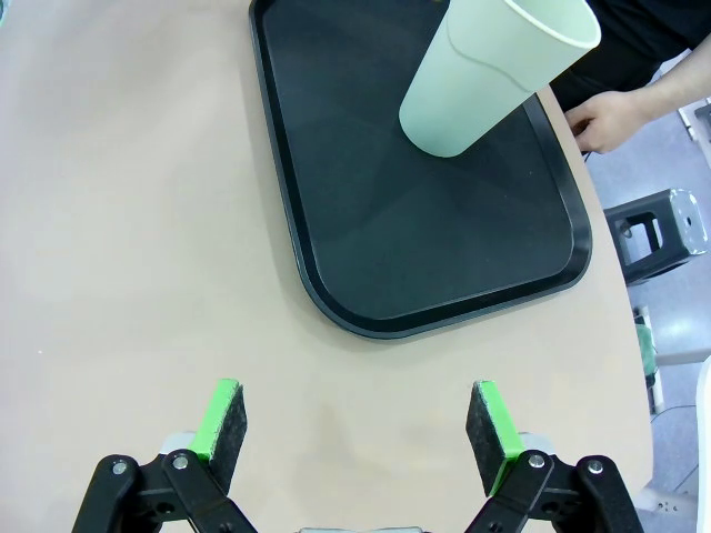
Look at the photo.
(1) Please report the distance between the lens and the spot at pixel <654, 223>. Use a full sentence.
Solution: The spot at pixel <654, 223> is at a depth of 48.5 inches.
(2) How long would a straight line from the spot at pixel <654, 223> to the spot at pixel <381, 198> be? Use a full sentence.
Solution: Between the spot at pixel <654, 223> and the spot at pixel <381, 198>, the distance is 57.8 inches.
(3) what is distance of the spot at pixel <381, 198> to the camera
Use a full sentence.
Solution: Seen from the camera, the spot at pixel <381, 198> lies at a depth of 11.6 inches.
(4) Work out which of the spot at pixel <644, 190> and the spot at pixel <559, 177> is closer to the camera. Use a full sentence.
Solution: Out of the spot at pixel <644, 190> and the spot at pixel <559, 177>, closest to the camera is the spot at pixel <559, 177>.
